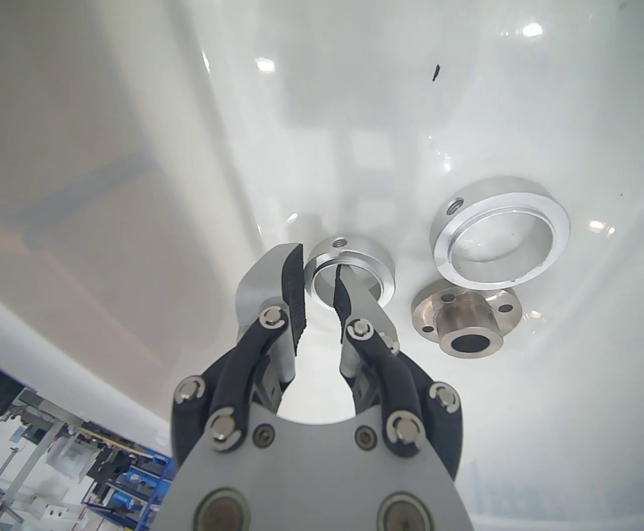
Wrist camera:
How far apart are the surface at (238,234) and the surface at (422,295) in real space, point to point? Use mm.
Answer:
About 111 mm.
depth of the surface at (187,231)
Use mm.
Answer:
About 134 mm.
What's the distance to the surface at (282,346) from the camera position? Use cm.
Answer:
About 8.4 cm.
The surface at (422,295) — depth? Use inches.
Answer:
About 5.4 in.
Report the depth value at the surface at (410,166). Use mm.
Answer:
About 96 mm.
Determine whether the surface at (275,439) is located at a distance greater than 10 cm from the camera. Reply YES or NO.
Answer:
NO.
